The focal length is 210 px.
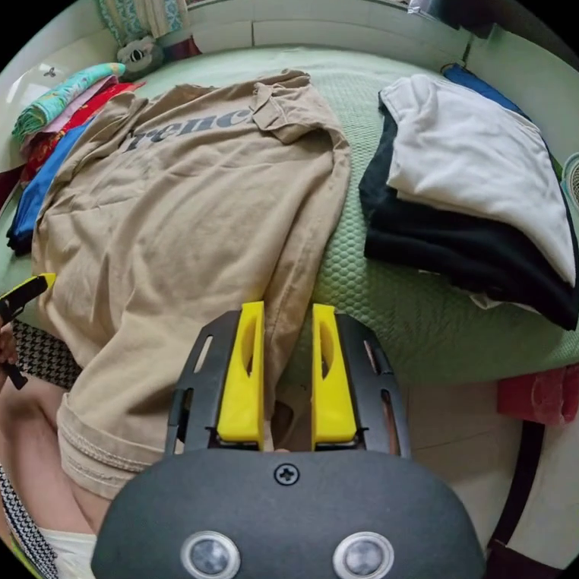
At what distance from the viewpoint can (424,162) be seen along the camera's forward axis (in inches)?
5.53

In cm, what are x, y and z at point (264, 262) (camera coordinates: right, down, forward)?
(-2.1, -2.2, 17.1)

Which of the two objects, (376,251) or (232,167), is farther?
(232,167)

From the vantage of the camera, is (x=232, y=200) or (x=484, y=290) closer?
(x=484, y=290)

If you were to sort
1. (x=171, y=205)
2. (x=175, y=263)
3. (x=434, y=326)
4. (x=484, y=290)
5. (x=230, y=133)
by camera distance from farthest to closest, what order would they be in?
(x=230, y=133), (x=171, y=205), (x=175, y=263), (x=434, y=326), (x=484, y=290)

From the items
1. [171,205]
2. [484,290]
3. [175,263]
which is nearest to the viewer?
[484,290]

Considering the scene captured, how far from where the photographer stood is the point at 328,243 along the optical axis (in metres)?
0.18

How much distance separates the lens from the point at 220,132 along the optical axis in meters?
0.26

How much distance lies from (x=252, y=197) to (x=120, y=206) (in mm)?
192

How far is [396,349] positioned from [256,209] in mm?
180

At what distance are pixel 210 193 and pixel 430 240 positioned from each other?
0.696 feet

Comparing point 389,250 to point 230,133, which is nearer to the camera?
point 389,250

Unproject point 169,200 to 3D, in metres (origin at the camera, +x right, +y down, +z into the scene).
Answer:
(-0.136, -0.104, 0.210)

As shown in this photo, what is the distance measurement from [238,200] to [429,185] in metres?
0.17

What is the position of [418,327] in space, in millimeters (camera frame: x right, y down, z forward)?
(113, 31, 163)

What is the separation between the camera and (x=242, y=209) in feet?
0.64

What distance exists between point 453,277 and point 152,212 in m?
0.29

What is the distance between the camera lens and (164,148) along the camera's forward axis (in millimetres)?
259

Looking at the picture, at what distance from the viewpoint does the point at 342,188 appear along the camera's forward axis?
0.631 ft

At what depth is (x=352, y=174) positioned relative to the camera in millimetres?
209

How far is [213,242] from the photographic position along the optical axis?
183 millimetres

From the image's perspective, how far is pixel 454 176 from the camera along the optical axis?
0.413ft

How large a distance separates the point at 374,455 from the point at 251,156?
0.29 meters
